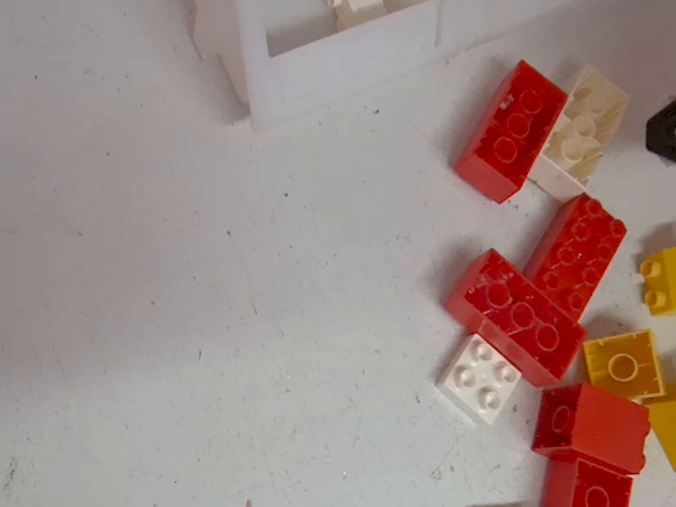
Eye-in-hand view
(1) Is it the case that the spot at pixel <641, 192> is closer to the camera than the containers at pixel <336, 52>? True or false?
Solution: False
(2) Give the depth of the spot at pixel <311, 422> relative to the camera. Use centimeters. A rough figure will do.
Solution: 31 centimeters
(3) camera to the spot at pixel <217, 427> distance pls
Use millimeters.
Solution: 292 millimeters
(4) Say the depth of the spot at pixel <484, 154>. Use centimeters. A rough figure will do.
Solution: 36 centimeters
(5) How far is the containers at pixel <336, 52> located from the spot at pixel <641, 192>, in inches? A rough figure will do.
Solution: 8 inches
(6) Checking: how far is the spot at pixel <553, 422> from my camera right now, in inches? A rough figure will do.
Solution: 13 inches
